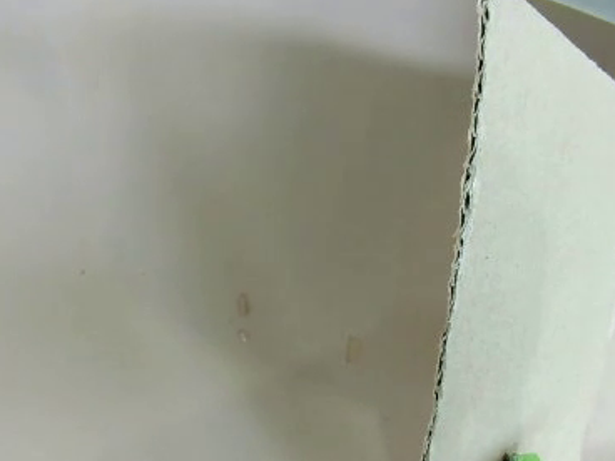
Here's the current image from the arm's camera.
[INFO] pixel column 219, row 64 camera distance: 25.3cm
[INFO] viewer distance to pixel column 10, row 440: 24.8cm
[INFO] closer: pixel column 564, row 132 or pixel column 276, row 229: pixel column 564, row 132
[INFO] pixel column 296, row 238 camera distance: 26.9cm
